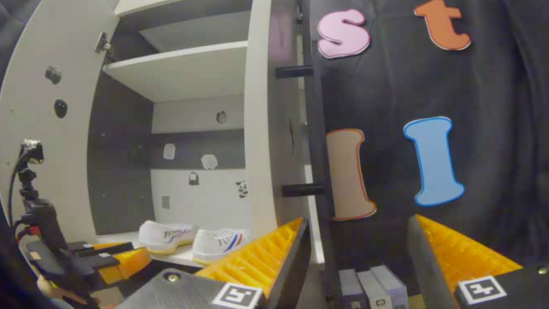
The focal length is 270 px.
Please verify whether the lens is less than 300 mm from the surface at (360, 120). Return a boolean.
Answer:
False
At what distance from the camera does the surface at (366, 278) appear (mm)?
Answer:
476 mm
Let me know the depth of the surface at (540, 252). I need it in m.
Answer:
0.450 m
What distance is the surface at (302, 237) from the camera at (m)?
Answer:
0.138 m
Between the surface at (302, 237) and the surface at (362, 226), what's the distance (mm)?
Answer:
662 mm
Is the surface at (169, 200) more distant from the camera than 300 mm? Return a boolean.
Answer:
True
